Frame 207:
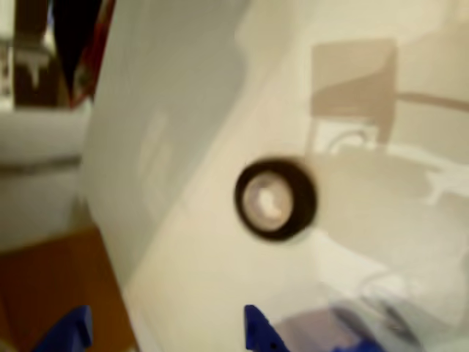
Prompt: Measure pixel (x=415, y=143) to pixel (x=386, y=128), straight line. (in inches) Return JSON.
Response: {"result_in": 0.8}

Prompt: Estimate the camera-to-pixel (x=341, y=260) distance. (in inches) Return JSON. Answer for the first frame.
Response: {"result_in": 8.5}

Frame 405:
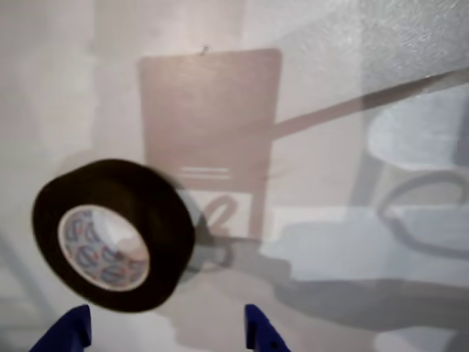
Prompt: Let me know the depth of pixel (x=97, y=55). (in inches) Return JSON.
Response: {"result_in": 4.8}

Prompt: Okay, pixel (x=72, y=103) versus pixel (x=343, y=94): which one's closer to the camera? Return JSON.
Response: {"result": "pixel (x=343, y=94)"}

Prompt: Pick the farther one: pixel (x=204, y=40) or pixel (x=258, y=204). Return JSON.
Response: {"result": "pixel (x=258, y=204)"}

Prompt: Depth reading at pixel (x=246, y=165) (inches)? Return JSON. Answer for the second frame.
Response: {"result_in": 5.1}

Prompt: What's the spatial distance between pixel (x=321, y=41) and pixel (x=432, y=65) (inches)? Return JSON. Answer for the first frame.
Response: {"result_in": 3.0}

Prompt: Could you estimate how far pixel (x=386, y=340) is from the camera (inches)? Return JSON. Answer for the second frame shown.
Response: {"result_in": 6.3}

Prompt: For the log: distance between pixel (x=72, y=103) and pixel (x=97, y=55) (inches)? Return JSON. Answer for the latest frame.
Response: {"result_in": 1.3}

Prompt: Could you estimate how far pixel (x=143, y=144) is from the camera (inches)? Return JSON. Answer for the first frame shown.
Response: {"result_in": 15.8}

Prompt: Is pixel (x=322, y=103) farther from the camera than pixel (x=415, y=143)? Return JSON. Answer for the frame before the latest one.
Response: {"result": true}

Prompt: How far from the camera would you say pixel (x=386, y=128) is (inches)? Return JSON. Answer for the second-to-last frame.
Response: {"result_in": 6.8}

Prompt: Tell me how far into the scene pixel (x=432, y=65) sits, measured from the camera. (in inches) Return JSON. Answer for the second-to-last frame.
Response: {"result_in": 5.9}

